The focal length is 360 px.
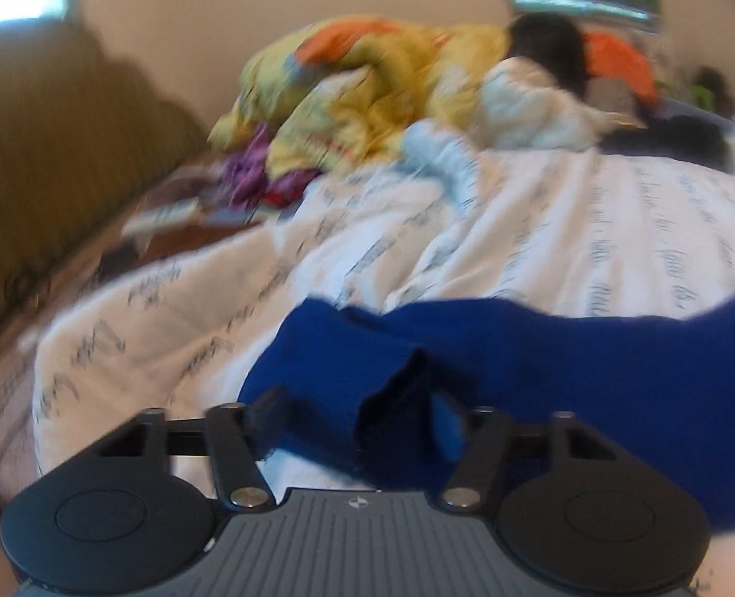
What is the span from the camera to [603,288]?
197 millimetres

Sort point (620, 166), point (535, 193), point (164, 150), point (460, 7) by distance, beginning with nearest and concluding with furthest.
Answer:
point (535, 193)
point (620, 166)
point (164, 150)
point (460, 7)

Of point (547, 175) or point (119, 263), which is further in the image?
point (119, 263)

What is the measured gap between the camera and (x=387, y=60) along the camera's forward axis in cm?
48.9

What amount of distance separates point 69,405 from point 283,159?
0.483 metres

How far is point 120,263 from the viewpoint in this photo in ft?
1.489

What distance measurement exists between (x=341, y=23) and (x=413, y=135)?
30.8 cm

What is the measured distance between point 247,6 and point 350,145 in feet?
5.242

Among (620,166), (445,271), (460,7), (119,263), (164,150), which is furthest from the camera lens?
(460,7)

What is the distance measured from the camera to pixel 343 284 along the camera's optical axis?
24.3cm

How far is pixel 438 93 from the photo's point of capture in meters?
0.485

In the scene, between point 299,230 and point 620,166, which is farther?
point 620,166

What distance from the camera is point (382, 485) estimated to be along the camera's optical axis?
12.8 cm

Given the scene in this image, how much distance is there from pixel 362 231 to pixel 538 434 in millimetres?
233

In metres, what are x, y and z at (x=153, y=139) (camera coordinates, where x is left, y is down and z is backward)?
(0.732, -0.556, -0.998)

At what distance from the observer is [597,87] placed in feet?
1.862

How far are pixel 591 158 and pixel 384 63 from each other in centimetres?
34.6

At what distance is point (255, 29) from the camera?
54.35 inches

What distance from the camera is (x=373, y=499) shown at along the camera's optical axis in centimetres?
6.0

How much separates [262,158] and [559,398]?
0.568 meters

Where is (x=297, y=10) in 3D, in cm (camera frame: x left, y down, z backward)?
(33.2, -142.9, -134.0)

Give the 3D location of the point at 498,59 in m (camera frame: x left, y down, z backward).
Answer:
(-0.236, -0.423, -0.507)

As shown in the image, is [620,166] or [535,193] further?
[620,166]
